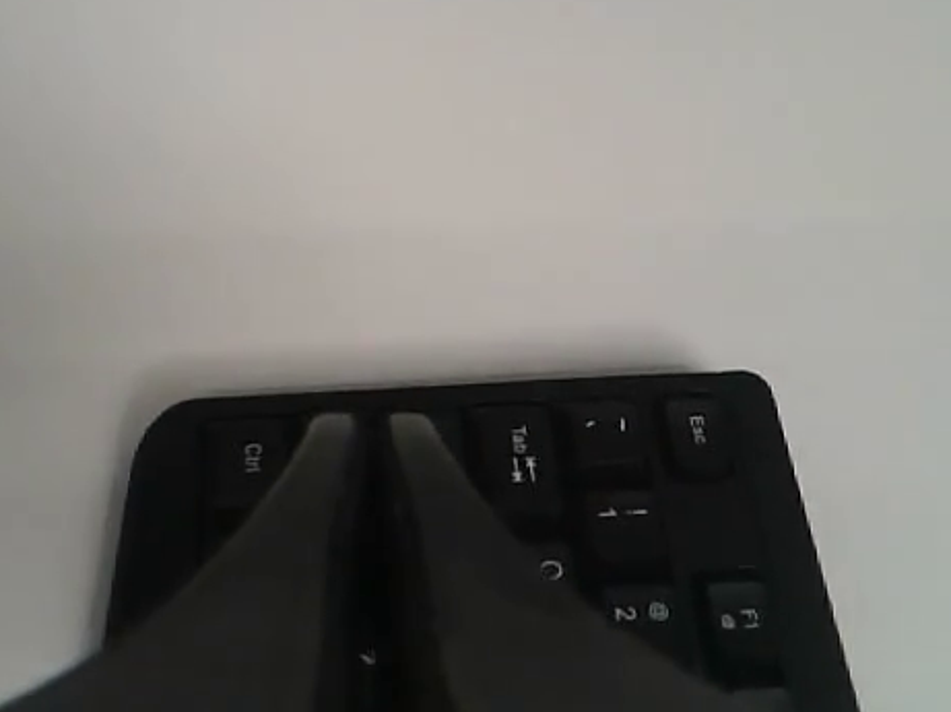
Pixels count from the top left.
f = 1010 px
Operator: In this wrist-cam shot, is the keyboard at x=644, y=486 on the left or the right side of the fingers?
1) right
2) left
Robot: 1
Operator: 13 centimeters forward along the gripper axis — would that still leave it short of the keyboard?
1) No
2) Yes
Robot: 1
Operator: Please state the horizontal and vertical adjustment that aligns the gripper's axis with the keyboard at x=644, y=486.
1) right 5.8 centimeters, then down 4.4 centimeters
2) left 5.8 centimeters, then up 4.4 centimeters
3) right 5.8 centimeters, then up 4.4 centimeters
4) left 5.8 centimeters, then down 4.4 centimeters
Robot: 1
